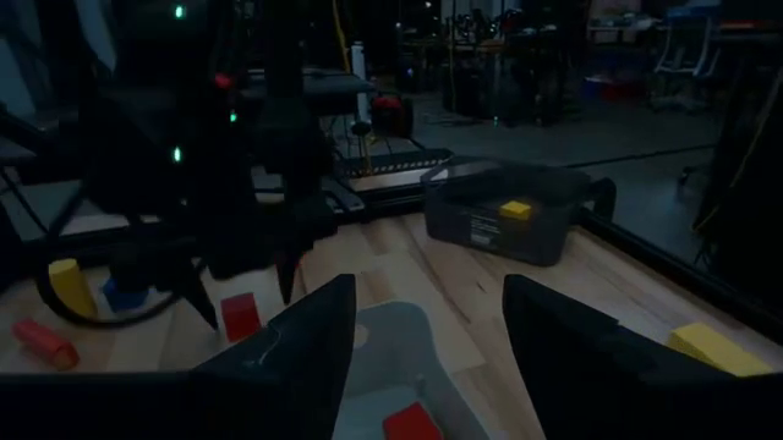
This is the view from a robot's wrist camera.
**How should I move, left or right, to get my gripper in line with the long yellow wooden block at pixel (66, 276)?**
I'd say left.

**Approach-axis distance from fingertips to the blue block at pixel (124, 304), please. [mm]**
266 millimeters ahead.

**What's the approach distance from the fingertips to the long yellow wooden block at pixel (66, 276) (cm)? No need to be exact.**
25 centimeters from the fingertips.

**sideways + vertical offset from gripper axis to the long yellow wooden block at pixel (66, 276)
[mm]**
It's 334 millimeters to the left and 131 millimeters down.

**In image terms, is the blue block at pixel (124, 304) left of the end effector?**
Yes.

